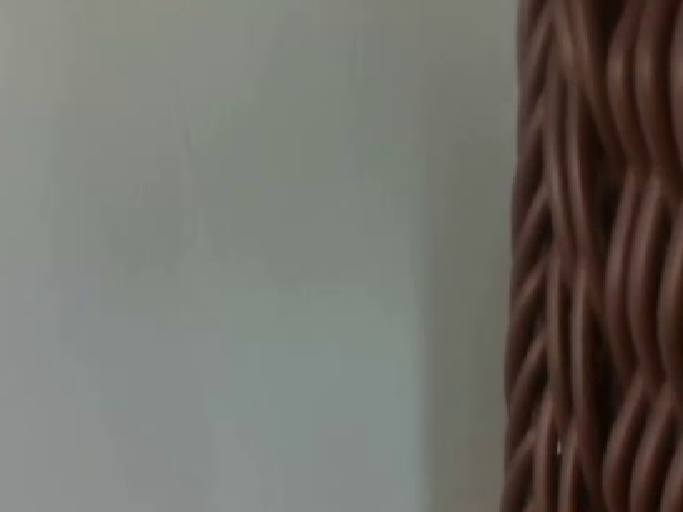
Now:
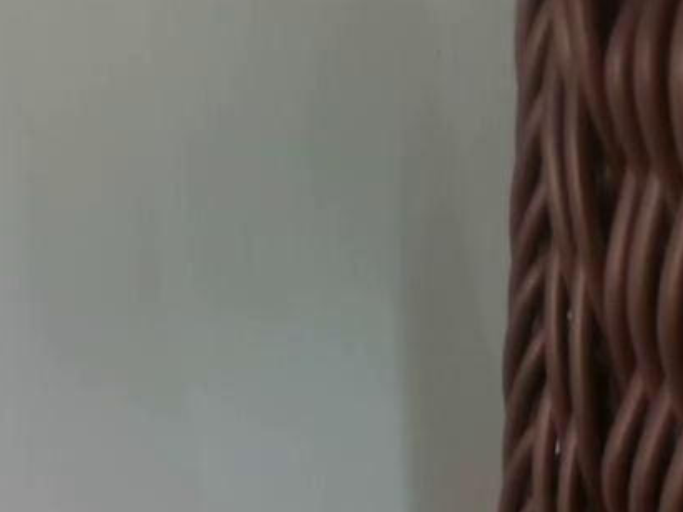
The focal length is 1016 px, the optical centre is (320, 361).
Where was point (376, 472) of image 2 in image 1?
[333, 361]
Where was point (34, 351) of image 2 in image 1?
out of view
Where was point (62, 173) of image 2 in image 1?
out of view
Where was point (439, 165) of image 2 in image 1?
[399, 28]
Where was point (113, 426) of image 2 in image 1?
[41, 306]
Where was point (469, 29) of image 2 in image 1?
out of view
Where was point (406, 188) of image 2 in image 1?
[361, 53]
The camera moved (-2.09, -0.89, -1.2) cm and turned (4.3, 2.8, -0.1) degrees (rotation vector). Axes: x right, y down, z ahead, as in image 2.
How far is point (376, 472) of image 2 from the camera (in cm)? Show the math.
Match in image 1: (333, 361)
Lens distortion: small
Without the rotation = (333, 361) rotated by (-4.3, -2.8, 0.1) degrees = (283, 437)
Parallax in x = 283 - 376 = -93 px
Pixels from centre = 283 - 320 = -37 px
Depth = (focal length * move right - pixels from centre * move ahead) / parallax = (1016 * (-2.09) - (-37) * (-1.2)) / (-93) = (-2123.44 - 44.4) / (-93) = -2167.84 / (-93) = 23.3 cm
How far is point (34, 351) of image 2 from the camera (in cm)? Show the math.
Match in image 1: out of view, so can't triangulate
Depth by eye: about 19.2 cm
